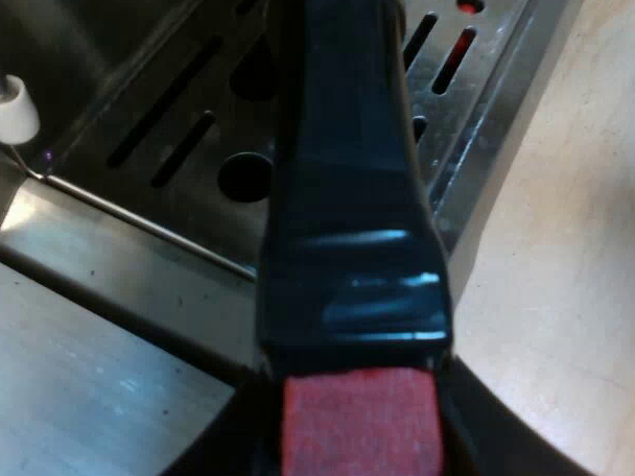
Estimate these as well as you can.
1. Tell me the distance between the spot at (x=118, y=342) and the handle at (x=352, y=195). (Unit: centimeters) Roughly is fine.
roughly 11 centimetres
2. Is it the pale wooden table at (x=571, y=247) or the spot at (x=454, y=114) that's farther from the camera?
the pale wooden table at (x=571, y=247)
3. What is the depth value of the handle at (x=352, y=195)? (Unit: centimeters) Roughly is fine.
roughly 9 centimetres
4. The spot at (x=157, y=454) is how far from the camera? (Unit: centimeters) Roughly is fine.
roughly 16 centimetres
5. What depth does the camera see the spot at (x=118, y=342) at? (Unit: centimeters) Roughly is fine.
roughly 18 centimetres
